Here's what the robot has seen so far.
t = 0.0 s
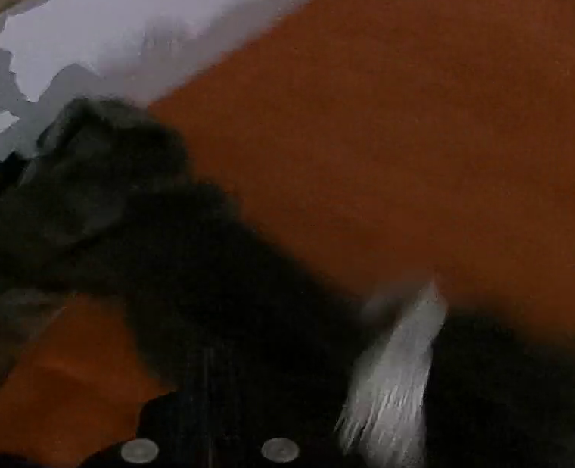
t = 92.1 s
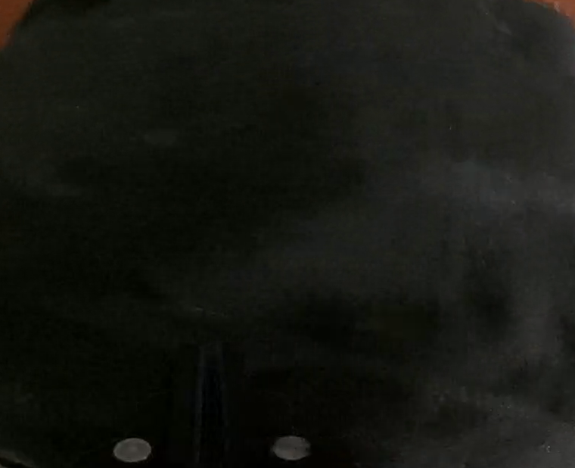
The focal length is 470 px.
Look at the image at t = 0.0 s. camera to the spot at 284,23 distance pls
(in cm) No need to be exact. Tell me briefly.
Roughly 89 centimetres.

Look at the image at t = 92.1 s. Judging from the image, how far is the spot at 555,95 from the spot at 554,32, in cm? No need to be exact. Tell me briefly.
It comes to 4 centimetres.

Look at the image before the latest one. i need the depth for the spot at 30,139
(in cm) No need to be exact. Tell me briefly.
79 centimetres or so.

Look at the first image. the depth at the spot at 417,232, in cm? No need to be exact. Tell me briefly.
Roughly 41 centimetres.

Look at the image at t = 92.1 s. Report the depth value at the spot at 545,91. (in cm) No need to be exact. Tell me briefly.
Its depth is about 18 centimetres.

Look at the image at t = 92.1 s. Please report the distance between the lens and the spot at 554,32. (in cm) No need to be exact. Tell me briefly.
The spot at 554,32 sits about 19 centimetres away.

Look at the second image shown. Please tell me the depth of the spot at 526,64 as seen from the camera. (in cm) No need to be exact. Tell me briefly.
Close to 18 centimetres.

